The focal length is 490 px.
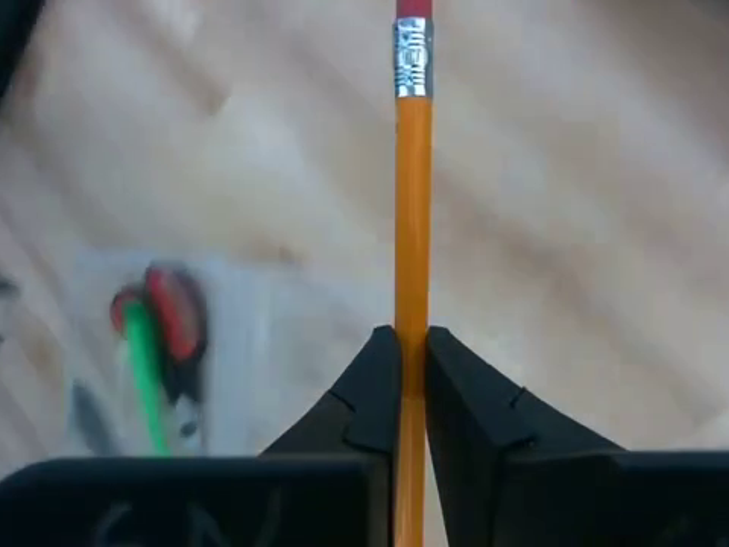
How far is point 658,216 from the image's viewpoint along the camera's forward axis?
215mm

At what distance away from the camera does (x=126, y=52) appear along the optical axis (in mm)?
353

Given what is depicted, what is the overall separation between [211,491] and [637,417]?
24.1 cm

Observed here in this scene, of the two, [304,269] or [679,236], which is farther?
[304,269]

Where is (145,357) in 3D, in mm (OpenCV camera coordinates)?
(-148, 57, 334)

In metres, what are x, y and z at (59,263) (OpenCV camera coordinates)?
(-0.247, -0.008, 0.402)

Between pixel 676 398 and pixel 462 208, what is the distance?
133 mm

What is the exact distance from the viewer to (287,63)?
295 mm

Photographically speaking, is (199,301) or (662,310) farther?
(199,301)

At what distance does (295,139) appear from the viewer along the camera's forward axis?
297 millimetres

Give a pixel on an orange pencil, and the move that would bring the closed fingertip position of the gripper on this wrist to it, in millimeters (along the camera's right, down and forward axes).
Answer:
(412, 198), offset (-4, -34, -11)

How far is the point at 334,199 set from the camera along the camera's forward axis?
11.35 inches

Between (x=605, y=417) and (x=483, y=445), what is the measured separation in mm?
198

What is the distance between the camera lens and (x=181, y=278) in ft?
1.13

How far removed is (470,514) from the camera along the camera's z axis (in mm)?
72

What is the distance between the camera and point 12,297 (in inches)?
17.06

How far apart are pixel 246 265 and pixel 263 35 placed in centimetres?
14.2

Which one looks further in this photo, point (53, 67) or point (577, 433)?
point (53, 67)
